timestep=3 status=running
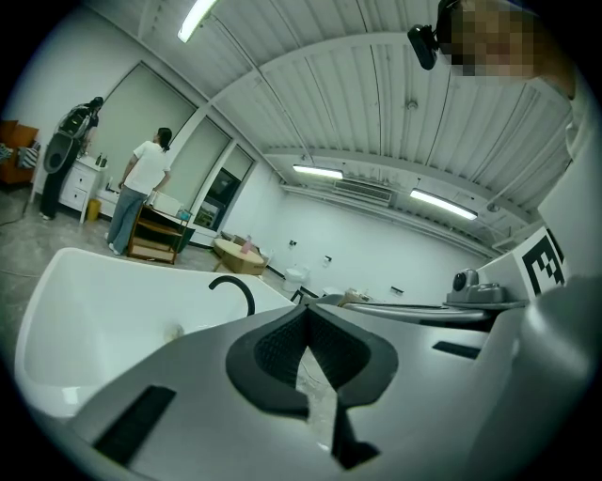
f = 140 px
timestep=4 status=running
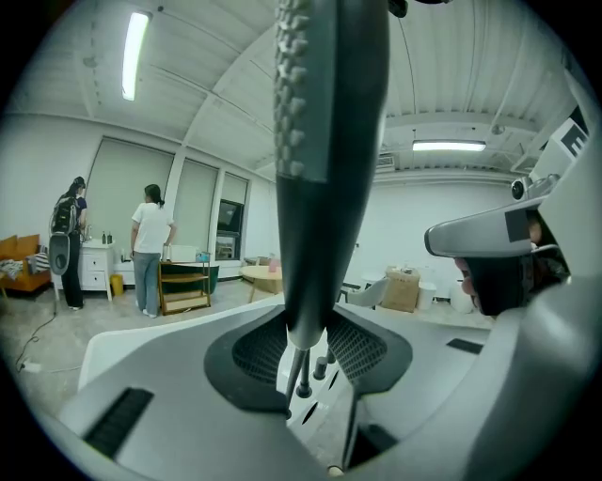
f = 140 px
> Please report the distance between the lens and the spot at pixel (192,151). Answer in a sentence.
Measured from the camera, the spot at pixel (192,151) is 6.8 ft away.
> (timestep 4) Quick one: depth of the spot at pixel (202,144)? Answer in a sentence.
Looking through the camera, the spot at pixel (202,144) is about 6.8 ft away.
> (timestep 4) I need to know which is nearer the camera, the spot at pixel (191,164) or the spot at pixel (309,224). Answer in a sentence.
The nearer to the camera, of the spot at pixel (191,164) and the spot at pixel (309,224), is the spot at pixel (309,224).
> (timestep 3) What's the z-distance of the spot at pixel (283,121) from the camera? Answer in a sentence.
From the lens, the spot at pixel (283,121) is about 6.5 ft away.
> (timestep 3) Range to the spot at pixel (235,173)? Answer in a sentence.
Looking through the camera, the spot at pixel (235,173) is about 9.8 ft away.
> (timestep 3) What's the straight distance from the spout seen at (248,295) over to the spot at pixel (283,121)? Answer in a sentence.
Measured in 3D, the distance from the spout seen at (248,295) to the spot at pixel (283,121) is 8.8 ft.
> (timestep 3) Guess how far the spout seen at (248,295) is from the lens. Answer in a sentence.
From the lens, the spout seen at (248,295) is about 1.4 ft away.
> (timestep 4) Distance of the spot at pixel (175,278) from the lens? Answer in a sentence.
As far as I can tell, the spot at pixel (175,278) is 4.5 ft from the camera.
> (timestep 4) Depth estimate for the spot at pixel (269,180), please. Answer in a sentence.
The spot at pixel (269,180) is at a depth of 12.2 ft.
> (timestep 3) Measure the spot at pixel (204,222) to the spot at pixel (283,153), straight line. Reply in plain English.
Straight-line distance, the spot at pixel (204,222) to the spot at pixel (283,153): 7.6 ft.
